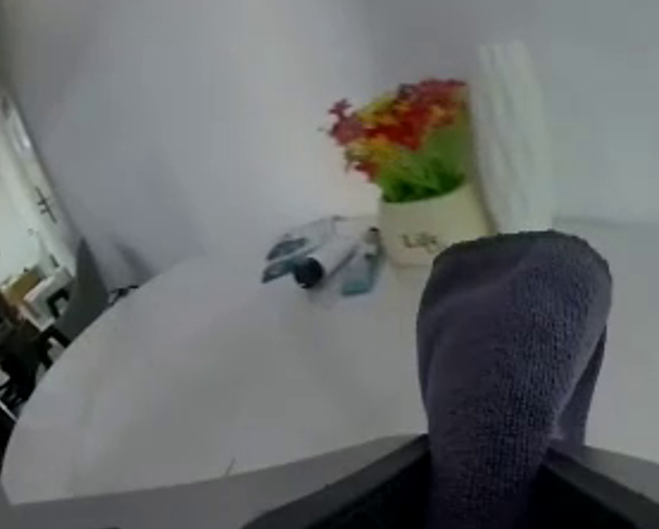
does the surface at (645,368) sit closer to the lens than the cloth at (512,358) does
No
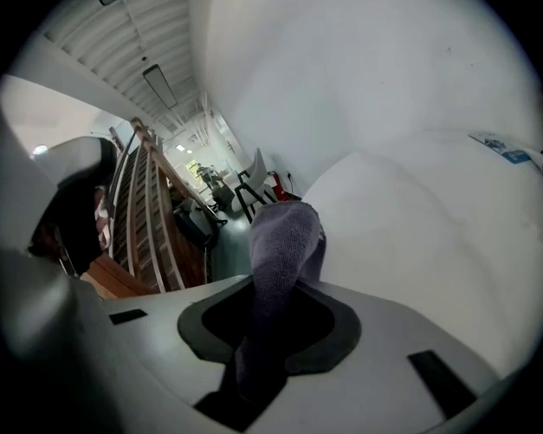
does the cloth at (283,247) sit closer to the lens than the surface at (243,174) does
Yes
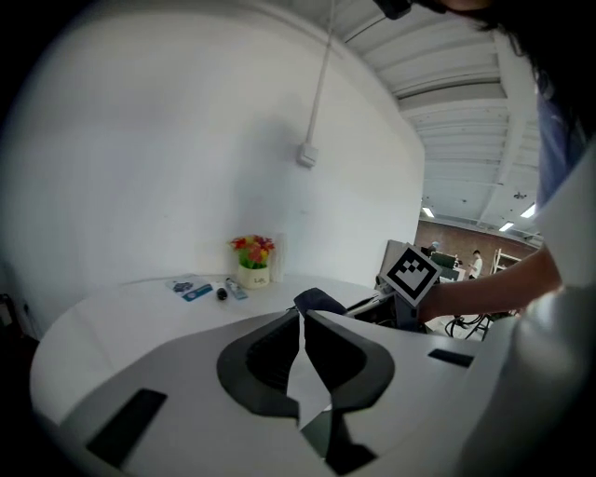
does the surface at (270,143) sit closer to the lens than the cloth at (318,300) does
No
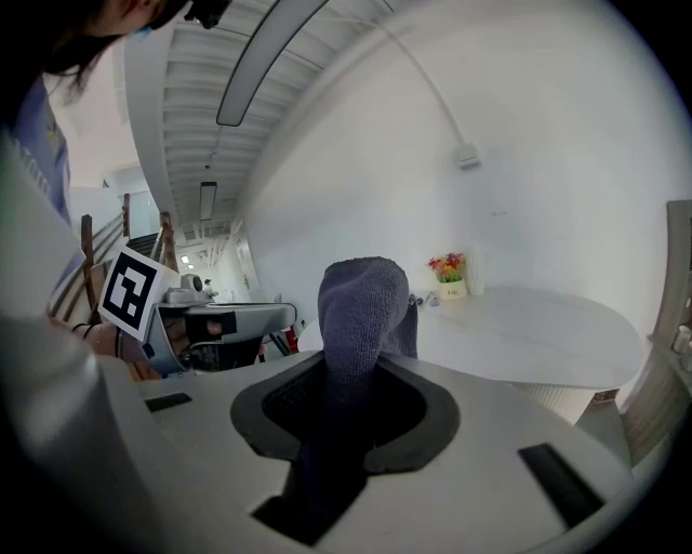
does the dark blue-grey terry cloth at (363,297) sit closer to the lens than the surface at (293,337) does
Yes
